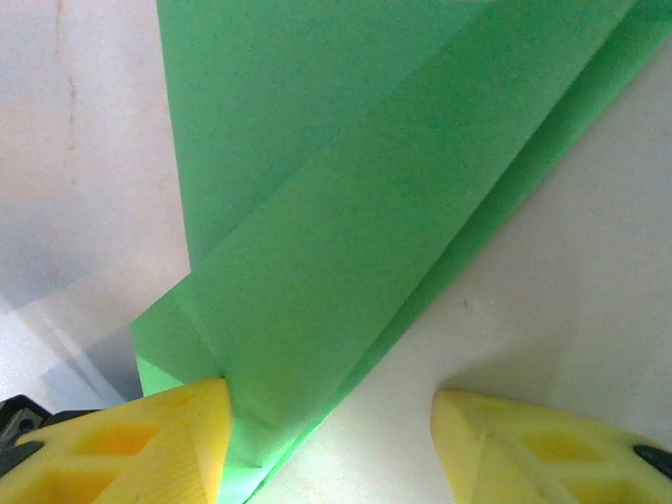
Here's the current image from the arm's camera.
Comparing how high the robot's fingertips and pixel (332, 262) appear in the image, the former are lower.
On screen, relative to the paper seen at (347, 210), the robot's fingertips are lower.
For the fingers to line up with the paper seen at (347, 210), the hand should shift 1 mm to the right.
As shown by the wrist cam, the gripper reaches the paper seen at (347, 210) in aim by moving up.
